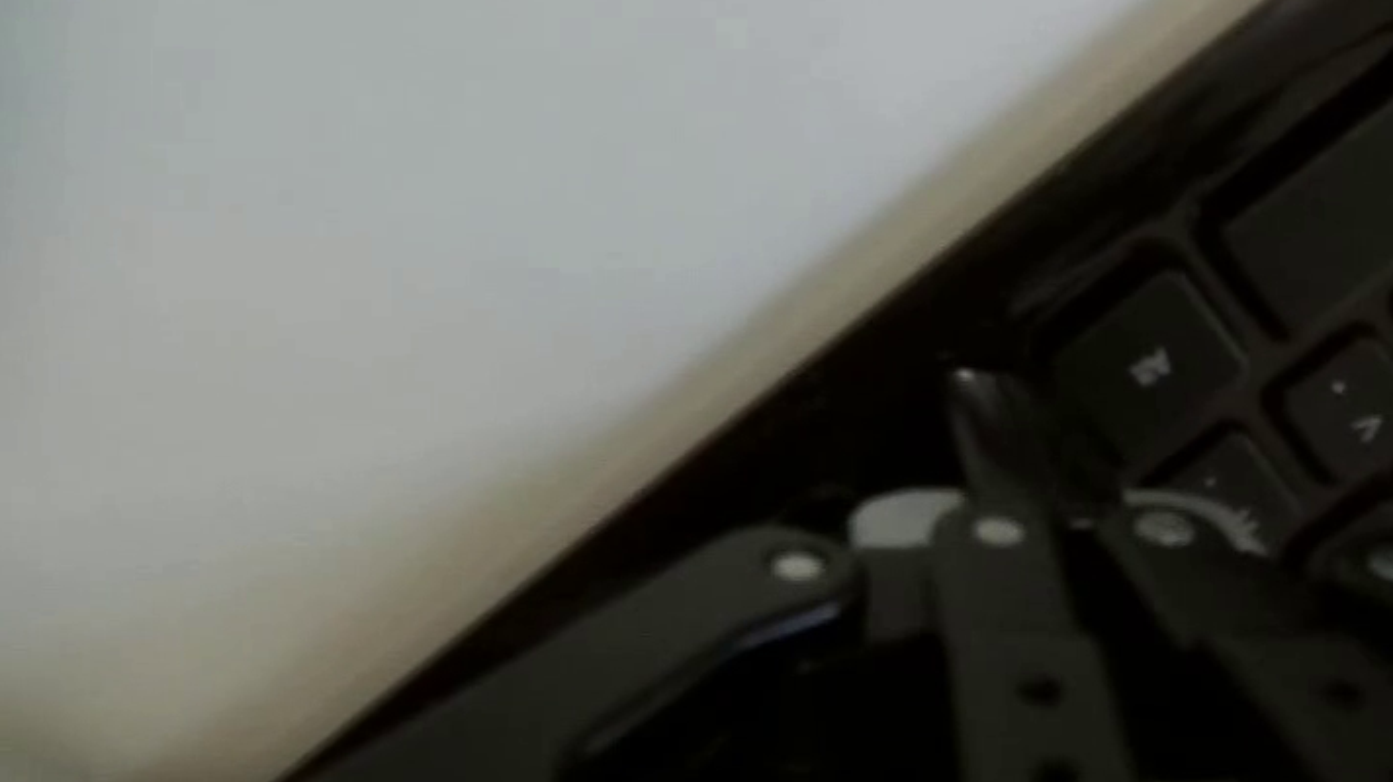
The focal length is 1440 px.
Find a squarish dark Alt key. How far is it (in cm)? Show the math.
Location: (1151, 364)
Edges: (1103, 316), (1186, 413)
Apparent size = sqrt((1186 - 1103)^2 + (413 - 316)^2) = 128 px
Actual size ≈ 1.6 cm
Distance from the camera = focal length * actual size / apparent size = 1440 * 1.6 / 128 = 18.0 cm
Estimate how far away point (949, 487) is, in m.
0.14
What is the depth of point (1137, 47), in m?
0.17
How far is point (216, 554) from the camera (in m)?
0.18
